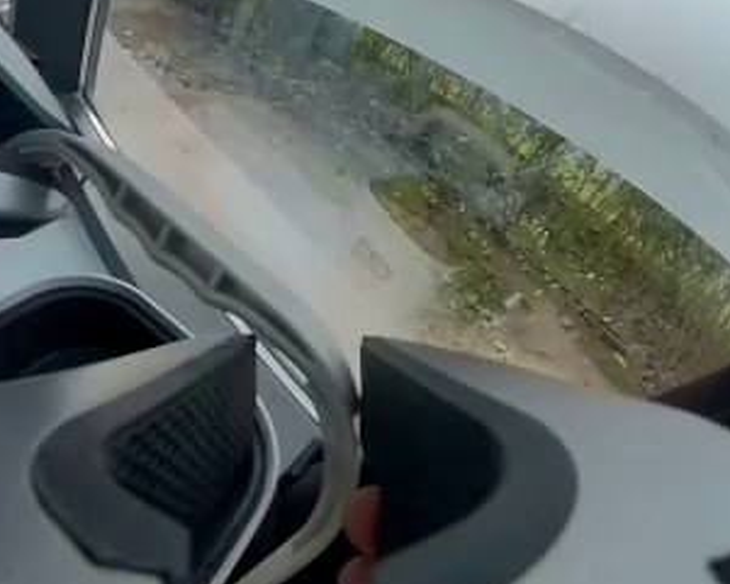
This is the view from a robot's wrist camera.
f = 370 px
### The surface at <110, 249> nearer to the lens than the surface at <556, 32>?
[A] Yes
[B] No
[B] No

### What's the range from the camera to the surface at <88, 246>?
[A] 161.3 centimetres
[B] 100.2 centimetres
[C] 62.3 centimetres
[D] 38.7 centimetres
[D] 38.7 centimetres

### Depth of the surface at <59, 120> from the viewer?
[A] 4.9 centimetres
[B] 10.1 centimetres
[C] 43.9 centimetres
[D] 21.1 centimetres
[B] 10.1 centimetres

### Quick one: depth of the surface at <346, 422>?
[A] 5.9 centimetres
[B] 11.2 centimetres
[B] 11.2 centimetres

